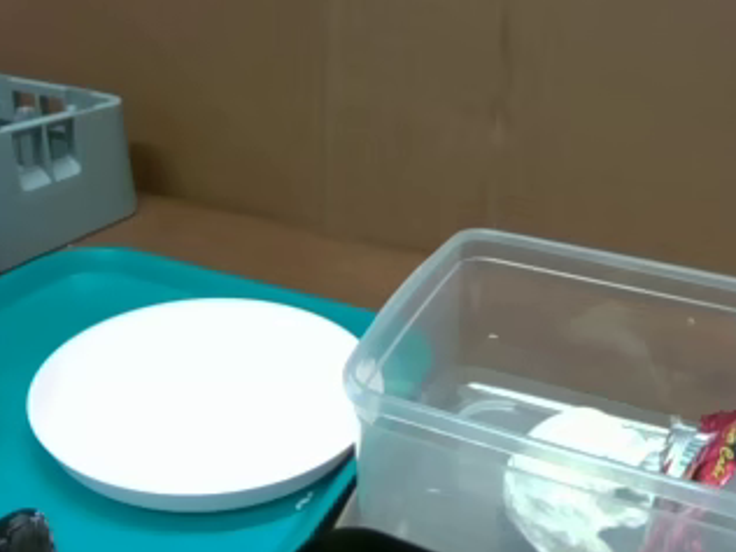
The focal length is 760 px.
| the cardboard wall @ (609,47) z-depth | 541 millimeters |
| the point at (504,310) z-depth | 425 millimeters |
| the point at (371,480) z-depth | 315 millimeters |
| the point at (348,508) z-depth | 344 millimeters |
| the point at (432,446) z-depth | 287 millimeters |
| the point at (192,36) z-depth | 678 millimeters |
